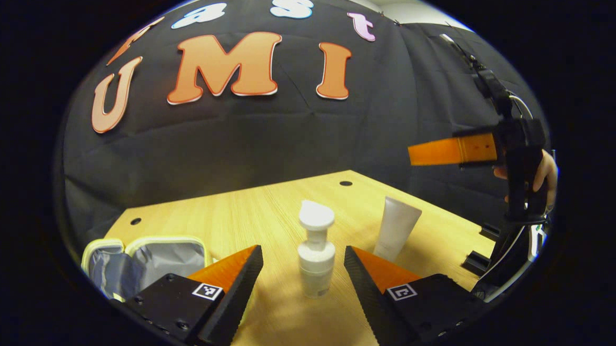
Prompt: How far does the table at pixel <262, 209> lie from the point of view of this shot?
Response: 51.6 centimeters

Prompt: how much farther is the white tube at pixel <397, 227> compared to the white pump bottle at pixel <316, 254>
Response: 4.6 centimeters

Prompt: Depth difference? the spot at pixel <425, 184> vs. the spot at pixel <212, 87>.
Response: 34.7 centimeters

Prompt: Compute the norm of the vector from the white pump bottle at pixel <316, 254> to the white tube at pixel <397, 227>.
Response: 12.3 centimeters

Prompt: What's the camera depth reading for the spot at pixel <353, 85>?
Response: 67.6 centimeters

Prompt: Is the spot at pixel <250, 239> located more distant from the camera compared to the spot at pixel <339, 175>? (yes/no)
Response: no

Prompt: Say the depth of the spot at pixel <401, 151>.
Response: 87.9 centimeters

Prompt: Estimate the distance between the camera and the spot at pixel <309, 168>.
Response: 76.7 centimeters

